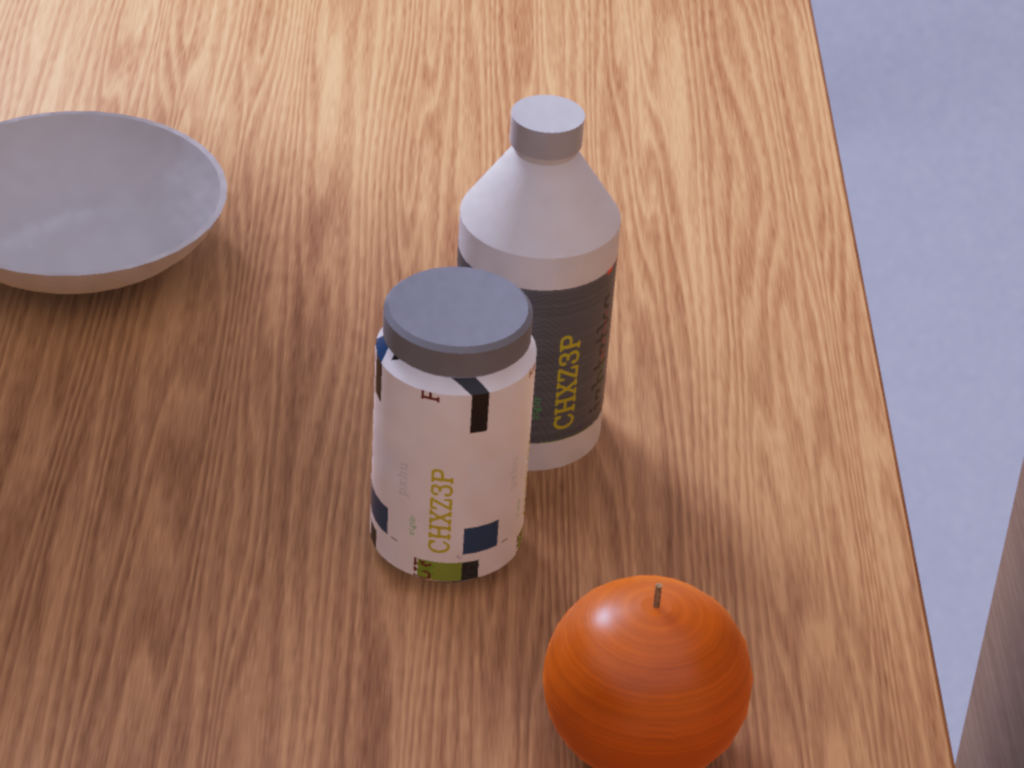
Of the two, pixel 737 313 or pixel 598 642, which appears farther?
pixel 737 313

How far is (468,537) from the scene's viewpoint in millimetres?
1029

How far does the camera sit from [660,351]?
1189 mm

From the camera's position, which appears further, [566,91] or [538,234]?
[566,91]

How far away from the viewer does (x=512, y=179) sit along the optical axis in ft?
3.440

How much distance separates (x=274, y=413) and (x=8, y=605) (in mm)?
164

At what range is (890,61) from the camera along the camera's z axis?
3.150 m

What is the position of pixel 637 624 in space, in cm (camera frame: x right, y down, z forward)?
(4.5, 8.7, 93.0)

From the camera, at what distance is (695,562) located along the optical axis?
3.507 ft

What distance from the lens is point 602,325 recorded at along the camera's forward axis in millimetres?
1086

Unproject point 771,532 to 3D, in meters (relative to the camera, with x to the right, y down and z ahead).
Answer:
(0.110, 0.063, 1.087)

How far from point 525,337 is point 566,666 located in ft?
0.441

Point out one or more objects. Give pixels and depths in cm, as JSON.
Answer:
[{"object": "bowl", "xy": [100, 200], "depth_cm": 125.7}, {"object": "jar", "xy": [452, 423], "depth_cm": 99.4}]

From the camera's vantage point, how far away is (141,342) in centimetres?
117.1

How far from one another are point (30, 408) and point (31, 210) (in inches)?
6.05

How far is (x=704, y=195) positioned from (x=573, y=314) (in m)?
0.252

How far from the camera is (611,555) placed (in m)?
1.069
